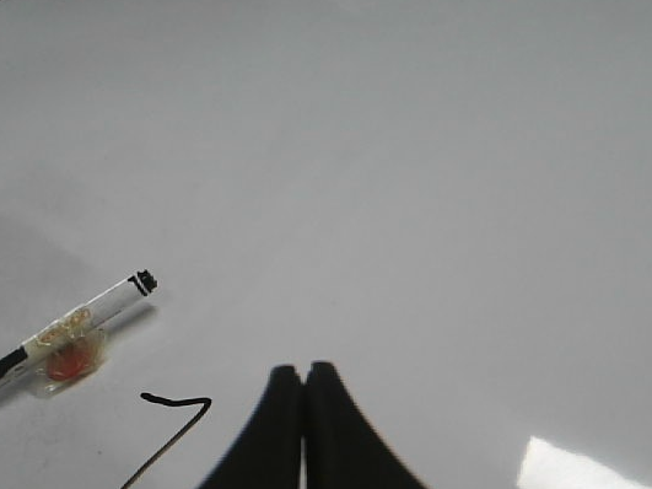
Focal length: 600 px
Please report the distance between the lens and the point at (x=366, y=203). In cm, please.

~38.9 cm

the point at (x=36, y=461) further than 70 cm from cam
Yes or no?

no

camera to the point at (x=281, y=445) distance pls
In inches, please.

~3.3 in

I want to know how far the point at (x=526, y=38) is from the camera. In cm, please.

~46.2 cm

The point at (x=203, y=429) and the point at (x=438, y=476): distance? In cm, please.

~12.0 cm

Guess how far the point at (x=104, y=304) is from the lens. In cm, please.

~36.3 cm

